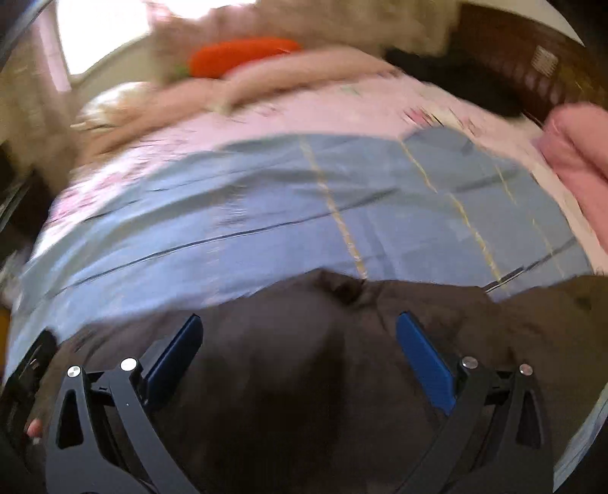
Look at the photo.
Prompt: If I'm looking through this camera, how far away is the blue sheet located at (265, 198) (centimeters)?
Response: 30.1 centimeters.

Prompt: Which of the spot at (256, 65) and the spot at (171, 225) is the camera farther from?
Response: The spot at (256, 65).

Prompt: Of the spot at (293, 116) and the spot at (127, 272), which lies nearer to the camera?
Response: The spot at (127, 272).

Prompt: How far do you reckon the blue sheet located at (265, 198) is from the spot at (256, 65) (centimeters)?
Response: 61.3 centimeters.

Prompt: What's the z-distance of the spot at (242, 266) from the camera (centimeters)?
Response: 24.1 centimeters.

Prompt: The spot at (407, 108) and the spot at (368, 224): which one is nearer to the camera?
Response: The spot at (368, 224).

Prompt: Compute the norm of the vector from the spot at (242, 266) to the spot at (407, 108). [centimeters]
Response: 52.4 centimeters.

